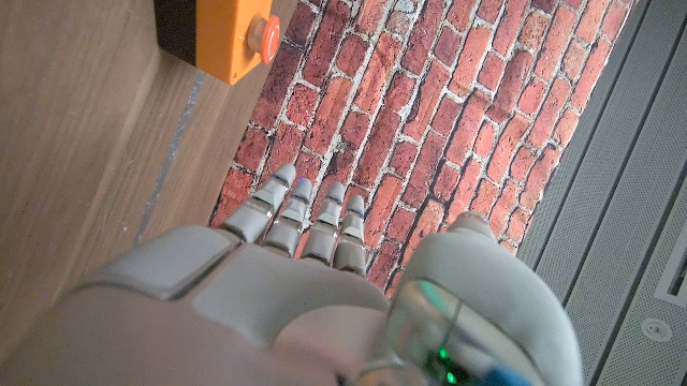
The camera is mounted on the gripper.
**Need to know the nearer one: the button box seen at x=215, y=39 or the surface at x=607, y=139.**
The button box seen at x=215, y=39.

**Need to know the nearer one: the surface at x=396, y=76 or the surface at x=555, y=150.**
The surface at x=396, y=76.

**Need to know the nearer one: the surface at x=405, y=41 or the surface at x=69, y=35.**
The surface at x=69, y=35.

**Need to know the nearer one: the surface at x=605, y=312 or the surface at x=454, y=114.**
The surface at x=454, y=114.

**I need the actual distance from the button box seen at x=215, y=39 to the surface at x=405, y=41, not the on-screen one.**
51.3 cm.

